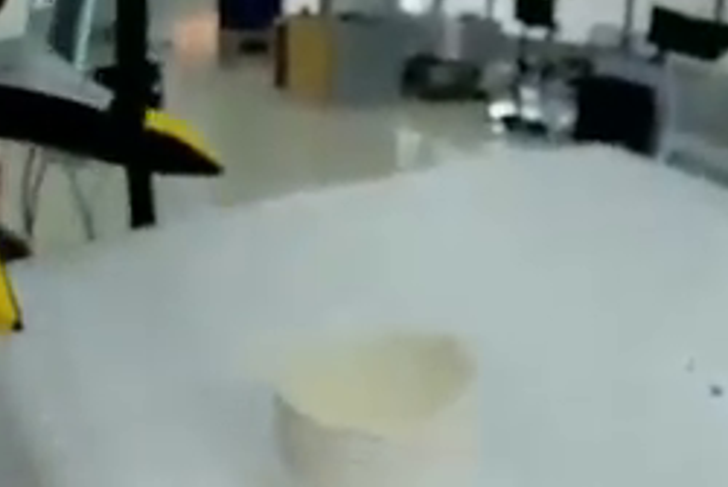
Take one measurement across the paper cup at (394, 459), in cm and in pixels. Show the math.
Physical size ~ 7.2 cm
Edge pixels: (283, 459), (473, 459)
Apparent size = 473 - 283 = 190 px
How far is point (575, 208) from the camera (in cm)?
76.4
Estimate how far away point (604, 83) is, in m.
4.392
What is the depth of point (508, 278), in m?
0.560
